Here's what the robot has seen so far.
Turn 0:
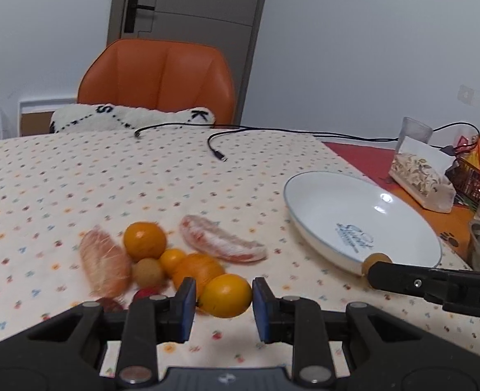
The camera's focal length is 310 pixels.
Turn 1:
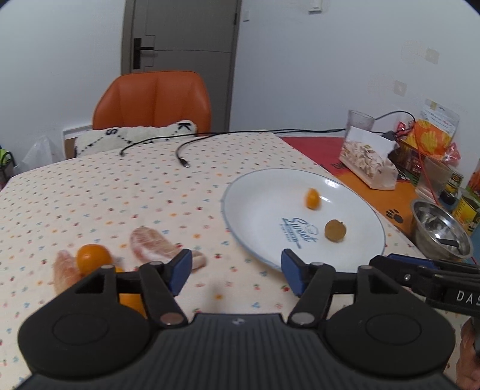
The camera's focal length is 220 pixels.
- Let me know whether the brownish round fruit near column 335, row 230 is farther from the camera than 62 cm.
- no
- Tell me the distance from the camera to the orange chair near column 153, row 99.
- about 77.1 cm
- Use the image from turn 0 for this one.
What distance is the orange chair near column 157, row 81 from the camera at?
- about 88.4 cm
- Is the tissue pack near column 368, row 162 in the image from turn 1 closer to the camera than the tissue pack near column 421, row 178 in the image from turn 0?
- yes
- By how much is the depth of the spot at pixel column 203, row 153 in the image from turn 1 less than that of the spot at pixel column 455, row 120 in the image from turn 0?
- 30.9 cm
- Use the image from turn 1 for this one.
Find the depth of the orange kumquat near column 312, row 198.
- about 30.4 cm
